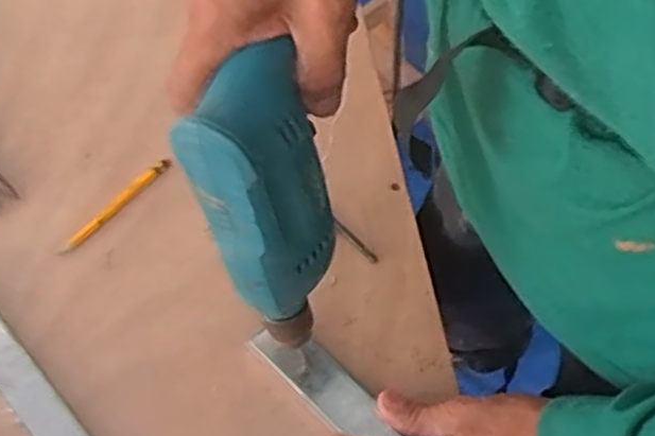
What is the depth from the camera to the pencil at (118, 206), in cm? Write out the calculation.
Edges: (60, 253), (168, 159)
Actual size across the view ≈ 12.4 cm
Size in pixels = √((168 - 60)² + (253 - 159)²) = 143 px
Focal length ≈ 760 px
Distance from the camera = focal length · actual size / size in pixels = 760 · 12.4 / 143 = 65.9 cm
